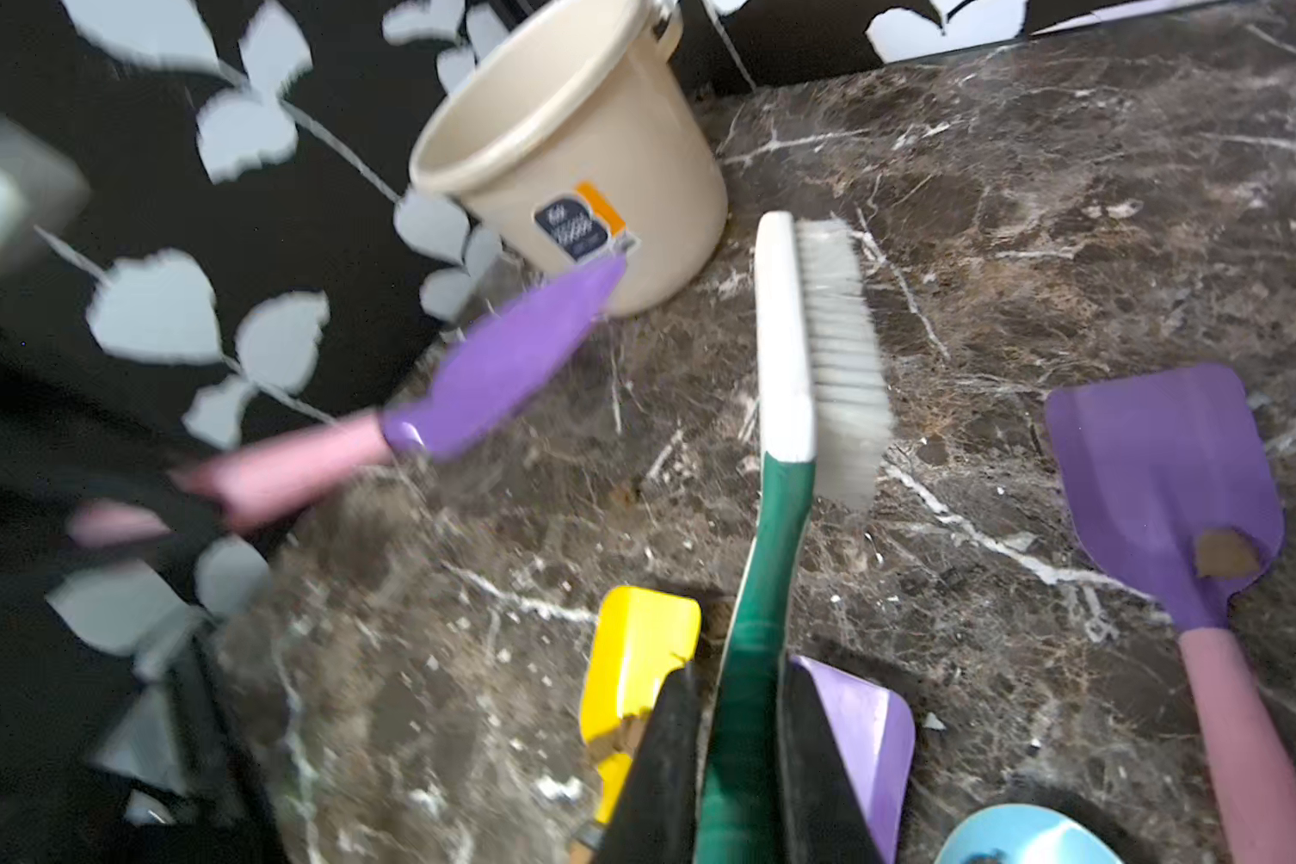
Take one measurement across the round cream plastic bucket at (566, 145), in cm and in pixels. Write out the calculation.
Actual size ≈ 24.8 cm
Opposite edges: (497, 48), (710, 253)
Size in pixels = √((710 − 497)² + (253 − 48)²) = 296 px
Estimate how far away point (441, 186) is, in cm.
38.1
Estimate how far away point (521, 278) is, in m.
0.661
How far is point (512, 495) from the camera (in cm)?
46.2
